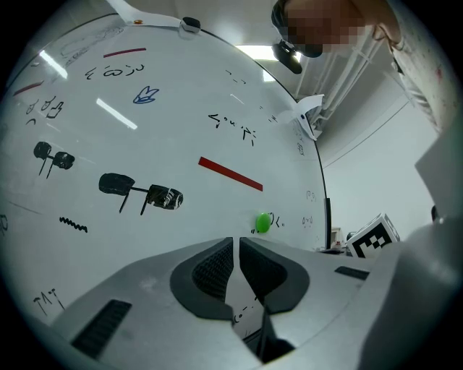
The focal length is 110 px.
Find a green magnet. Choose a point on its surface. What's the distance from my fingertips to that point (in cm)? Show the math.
Where the fingertips would meet: at (240, 234), depth ≈ 11.0 cm
Green magnet: at (262, 222), depth ≈ 14.5 cm
Ahead = object depth - fingertip depth = 14.5 - 11.0 = 3.5 cm
Right of the fingertips ≈ 3.2 cm
Down from the fingertips ≈ 0.0 cm
Straight-line distance = sqrt(ahead^2 + right^2 + down^2) = sqrt(3.5^2 + 3.2^2 + 0.0^2) = 4.7 cm
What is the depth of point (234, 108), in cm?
17.1
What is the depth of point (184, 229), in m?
0.097
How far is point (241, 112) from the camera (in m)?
0.179
